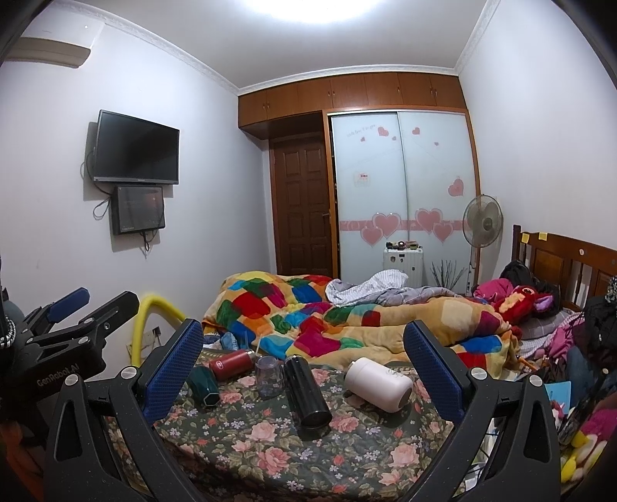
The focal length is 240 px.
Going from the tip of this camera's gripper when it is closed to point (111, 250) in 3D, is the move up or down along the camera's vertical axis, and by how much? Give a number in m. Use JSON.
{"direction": "up", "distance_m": 0.069}

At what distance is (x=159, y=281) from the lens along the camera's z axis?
1.44 metres

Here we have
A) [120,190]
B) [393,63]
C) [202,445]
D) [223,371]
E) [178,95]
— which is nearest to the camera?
[202,445]

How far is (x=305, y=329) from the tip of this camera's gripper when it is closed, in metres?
0.83

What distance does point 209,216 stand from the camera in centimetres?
201.3

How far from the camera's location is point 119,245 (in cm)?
112.1

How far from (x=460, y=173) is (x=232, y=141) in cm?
237.6

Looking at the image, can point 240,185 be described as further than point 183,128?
Yes

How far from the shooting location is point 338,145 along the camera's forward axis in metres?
2.18

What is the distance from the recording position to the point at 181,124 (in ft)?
5.08

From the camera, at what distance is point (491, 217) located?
1398 mm

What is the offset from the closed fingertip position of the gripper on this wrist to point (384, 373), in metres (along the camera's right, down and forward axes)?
(0.163, 0.195, 0.282)

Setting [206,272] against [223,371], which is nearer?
[223,371]

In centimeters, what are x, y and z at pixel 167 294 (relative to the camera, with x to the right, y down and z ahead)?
(-95.7, 27.8, 151.0)

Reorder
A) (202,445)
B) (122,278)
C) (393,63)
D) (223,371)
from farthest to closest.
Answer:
1. (393,63)
2. (122,278)
3. (223,371)
4. (202,445)

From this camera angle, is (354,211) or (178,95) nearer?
(178,95)

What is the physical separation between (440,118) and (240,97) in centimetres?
223.2

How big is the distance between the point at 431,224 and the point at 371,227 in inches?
23.44

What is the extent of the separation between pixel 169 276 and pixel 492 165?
9.083ft

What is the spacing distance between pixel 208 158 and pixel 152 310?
1.39 m

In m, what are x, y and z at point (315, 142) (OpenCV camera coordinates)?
(0.186, -1.427, 2.790)

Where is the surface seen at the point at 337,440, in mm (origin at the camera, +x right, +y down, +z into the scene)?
(67, 341, 340)

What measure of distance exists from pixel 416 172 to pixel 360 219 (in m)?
0.74

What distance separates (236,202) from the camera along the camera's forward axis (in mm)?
2464

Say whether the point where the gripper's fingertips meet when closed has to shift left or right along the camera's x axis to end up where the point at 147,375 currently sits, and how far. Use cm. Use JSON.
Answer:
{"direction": "left", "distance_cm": 5.9}

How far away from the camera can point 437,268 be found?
2.05 meters

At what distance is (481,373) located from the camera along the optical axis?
0.06 meters
